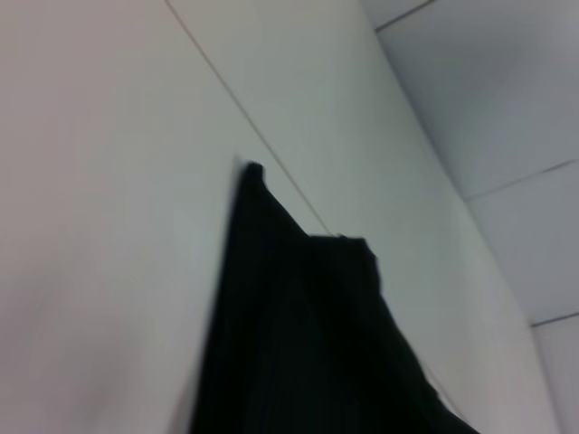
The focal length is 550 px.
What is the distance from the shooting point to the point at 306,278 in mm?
343

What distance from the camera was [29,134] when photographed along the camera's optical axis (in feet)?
0.656

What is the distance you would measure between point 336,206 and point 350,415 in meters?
0.178

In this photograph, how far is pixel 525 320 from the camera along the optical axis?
46.03 inches

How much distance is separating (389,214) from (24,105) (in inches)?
16.99

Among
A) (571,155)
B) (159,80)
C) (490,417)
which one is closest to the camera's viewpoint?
(159,80)

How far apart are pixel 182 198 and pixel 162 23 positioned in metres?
0.113

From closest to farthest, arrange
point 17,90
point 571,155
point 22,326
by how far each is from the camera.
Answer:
point 22,326
point 17,90
point 571,155

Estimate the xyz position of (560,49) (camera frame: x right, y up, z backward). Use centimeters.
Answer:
(42.4, 26.2, -85.1)

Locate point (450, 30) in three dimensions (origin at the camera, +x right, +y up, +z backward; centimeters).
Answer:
(26.1, 29.8, -87.2)

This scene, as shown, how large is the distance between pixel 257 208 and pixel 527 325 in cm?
101.6

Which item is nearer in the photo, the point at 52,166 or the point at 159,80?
the point at 52,166

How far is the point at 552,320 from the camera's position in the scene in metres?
1.159

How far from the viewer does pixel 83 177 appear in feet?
0.708

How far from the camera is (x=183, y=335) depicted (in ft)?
0.763

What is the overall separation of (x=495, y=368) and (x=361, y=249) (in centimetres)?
42.9

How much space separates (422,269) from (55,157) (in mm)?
475

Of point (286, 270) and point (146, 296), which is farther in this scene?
point (286, 270)

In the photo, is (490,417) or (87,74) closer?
(87,74)

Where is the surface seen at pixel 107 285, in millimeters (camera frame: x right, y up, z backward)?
(-66, -24, -206)

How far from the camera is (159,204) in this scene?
25.1cm

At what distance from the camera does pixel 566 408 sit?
3.375 ft

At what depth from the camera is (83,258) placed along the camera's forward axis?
201 mm
